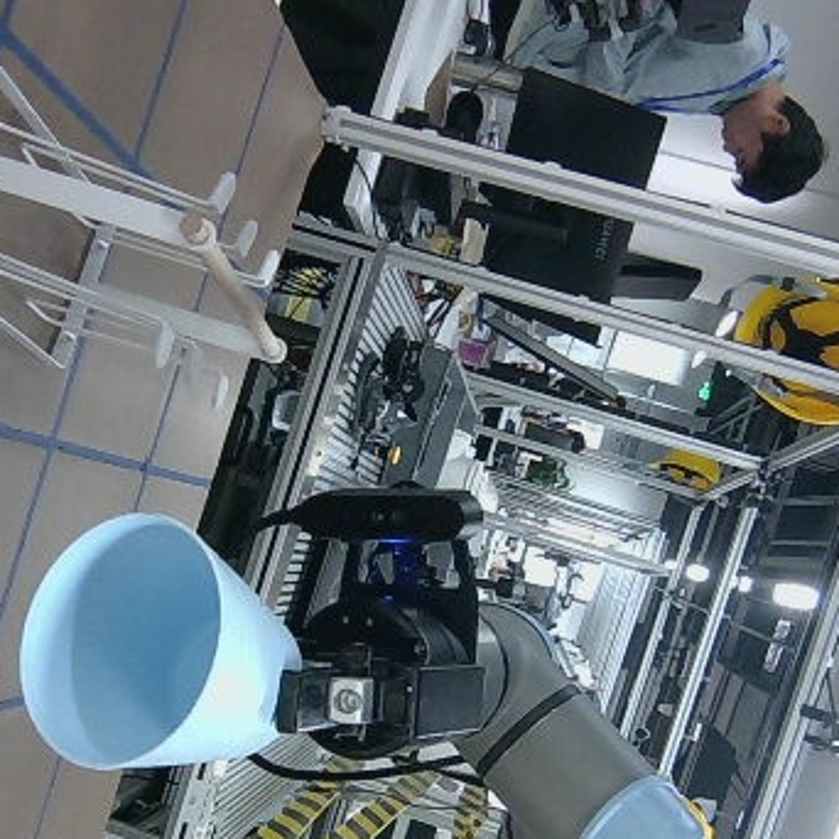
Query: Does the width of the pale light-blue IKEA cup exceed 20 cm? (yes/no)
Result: No.
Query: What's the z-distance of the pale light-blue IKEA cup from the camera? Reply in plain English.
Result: 38.1 cm from the camera.
